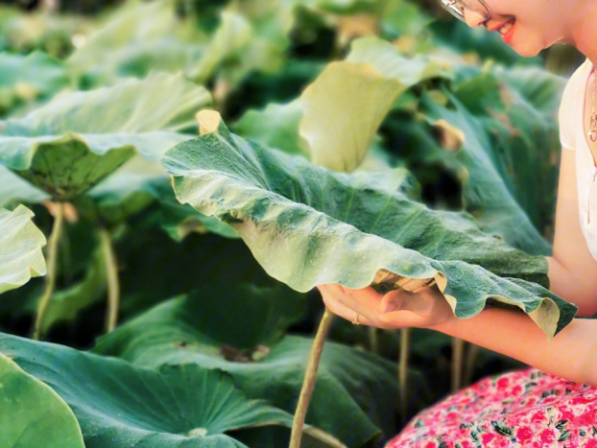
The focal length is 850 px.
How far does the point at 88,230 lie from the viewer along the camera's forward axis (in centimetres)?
170

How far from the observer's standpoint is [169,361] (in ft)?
3.79

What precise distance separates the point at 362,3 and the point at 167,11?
2.63ft

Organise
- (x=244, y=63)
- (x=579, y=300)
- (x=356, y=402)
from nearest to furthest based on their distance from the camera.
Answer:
(x=579, y=300), (x=356, y=402), (x=244, y=63)

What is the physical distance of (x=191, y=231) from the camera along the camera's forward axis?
1.52 m

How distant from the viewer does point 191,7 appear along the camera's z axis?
2676 millimetres

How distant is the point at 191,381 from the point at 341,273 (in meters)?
0.46

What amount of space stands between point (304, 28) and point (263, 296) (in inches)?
43.6

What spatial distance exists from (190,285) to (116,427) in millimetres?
686

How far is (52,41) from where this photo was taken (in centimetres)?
327

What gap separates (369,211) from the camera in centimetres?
94

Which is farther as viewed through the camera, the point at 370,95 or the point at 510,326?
the point at 370,95

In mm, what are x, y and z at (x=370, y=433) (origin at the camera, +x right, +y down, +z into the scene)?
(99, 288, 1179)

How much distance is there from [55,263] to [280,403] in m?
0.48

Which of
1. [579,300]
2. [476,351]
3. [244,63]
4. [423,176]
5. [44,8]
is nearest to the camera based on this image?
[579,300]

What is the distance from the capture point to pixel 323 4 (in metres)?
2.14

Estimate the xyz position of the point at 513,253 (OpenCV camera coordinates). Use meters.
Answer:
(0.22, 0.03, 0.88)

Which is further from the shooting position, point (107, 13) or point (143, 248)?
point (107, 13)

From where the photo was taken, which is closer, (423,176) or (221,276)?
(221,276)

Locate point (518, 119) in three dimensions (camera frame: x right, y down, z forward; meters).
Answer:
(0.37, -0.18, 1.43)

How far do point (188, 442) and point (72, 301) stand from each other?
74cm

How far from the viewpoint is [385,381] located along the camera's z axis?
1.34 metres

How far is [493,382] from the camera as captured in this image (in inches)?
41.4
